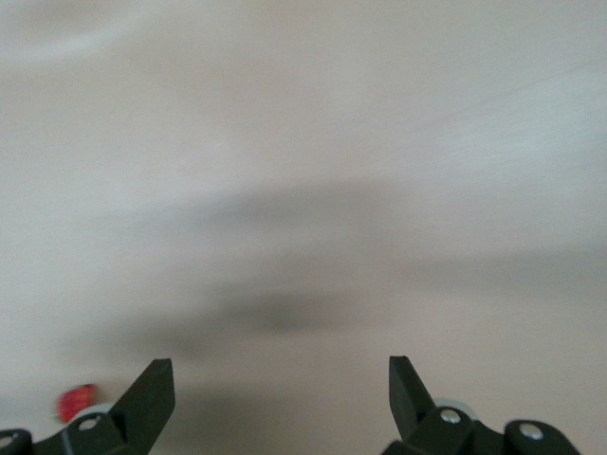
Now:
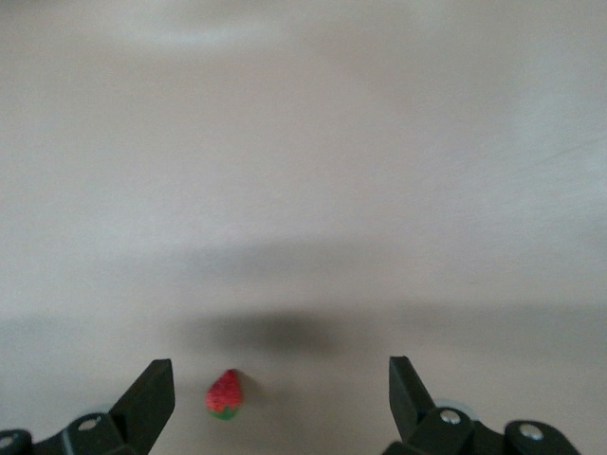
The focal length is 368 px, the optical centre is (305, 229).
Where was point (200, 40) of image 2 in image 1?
[26, 53]
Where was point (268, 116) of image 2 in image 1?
[101, 130]
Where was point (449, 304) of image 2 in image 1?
[275, 298]
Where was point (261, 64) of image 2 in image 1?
[87, 79]
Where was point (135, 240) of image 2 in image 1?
[3, 254]
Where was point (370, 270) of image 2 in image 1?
[207, 272]
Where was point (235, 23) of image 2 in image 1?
[56, 35]
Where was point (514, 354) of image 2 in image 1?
[332, 338]
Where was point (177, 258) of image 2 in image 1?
[44, 269]
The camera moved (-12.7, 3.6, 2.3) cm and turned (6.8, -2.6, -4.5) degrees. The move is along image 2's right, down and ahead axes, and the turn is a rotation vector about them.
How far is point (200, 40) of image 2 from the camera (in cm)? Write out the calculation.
Match in image 1: (26, 53)
Lens distortion: small
Without the rotation = (26, 53) rotated by (-6.8, 2.6, 4.5) degrees = (76, 90)
Shift in x = 76 − 200 = -124 px
Pixels from centre = 76 − 305 = -229 px
Depth = (focal length × move right − pixels from centre × move ahead) / shift = (368 × (-12.7) − (-229) × 2.3) / (-124) = (-4673.6 − (-526.7)) / (-124) = -4146.9 / (-124) = 33.4 cm
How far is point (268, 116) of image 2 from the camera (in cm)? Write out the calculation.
Match in image 1: (101, 130)
Lens distortion: small
Without the rotation = (101, 130) rotated by (-6.8, 2.6, 4.5) degrees = (134, 163)
Shift in x = 134 − 268 = -134 px
Pixels from centre = 134 − 305 = -171 px
Depth = (focal length × move right − pixels from centre × move ahead) / shift = (368 × (-12.7) − (-171) × 2.3) / (-134) = (-4673.6 − (-393.3)) / (-134) = -4280.3 / (-134) = 31.9 cm
